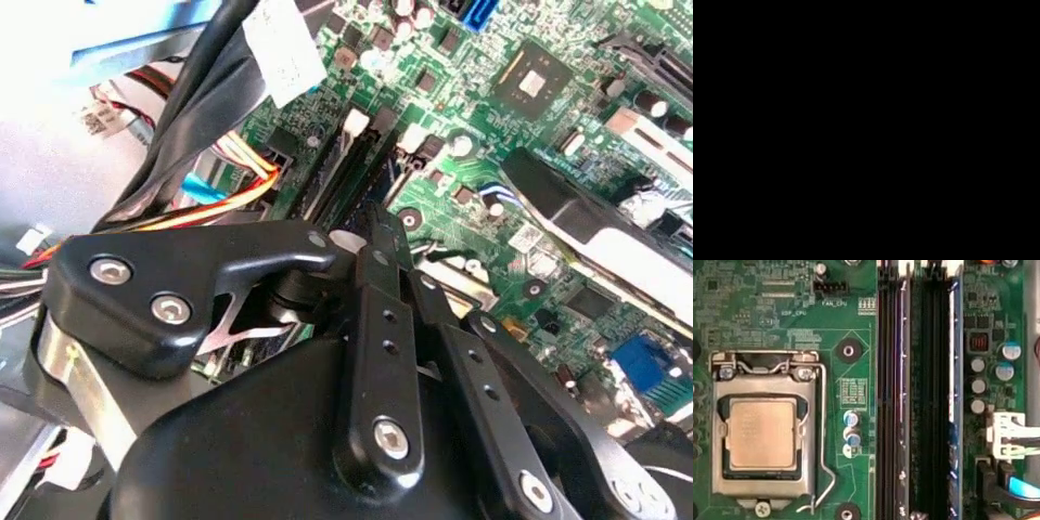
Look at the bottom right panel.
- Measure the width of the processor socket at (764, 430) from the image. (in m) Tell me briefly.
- For the processor socket at (764, 430), the width is 0.050 m.
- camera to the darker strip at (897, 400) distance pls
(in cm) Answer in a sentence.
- From where the picture was taken, the darker strip at (897, 400) is about 18.5 cm away.
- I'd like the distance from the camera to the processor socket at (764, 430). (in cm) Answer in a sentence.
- The distance from the camera to the processor socket at (764, 430) is 18.9 cm.
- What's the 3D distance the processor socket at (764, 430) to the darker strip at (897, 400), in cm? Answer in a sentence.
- The direct distance between the processor socket at (764, 430) and the darker strip at (897, 400) works out to 6.1 cm.
